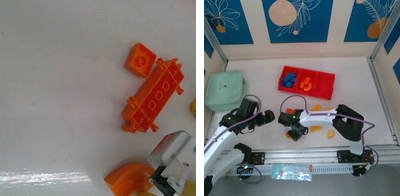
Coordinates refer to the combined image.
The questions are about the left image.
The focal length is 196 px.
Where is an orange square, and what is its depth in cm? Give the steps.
Location: (140, 59)
Endpoints: (134, 73), (147, 47)
Span in the image = sqrt((147 - 134)^2 + (73 - 47)^2) = 29 px
Real span ≈ 3.5 cm
Depth = focal length * real span / span in the image = 196 * 3.5 / 29 = 23.7 cm
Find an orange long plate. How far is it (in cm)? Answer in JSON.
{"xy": [154, 96], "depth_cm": 24.0}
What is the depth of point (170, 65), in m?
0.24
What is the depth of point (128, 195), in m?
0.24
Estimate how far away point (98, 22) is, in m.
0.22
